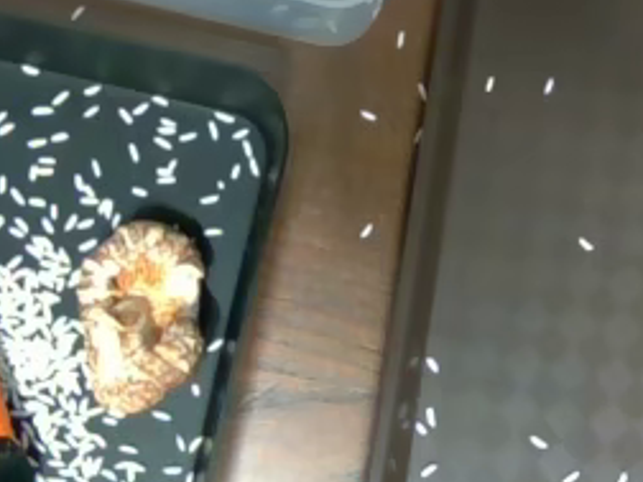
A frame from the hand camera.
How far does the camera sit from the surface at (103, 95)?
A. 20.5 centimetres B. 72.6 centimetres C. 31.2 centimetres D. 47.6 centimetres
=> C
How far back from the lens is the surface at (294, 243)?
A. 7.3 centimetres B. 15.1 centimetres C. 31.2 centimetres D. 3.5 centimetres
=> C
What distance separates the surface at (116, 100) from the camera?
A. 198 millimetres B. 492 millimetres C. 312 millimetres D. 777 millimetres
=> C
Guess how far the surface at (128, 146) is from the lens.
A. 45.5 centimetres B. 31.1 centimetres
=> B
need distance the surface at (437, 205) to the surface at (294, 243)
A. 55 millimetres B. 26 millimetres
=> A
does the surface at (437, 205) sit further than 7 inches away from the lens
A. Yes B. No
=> A
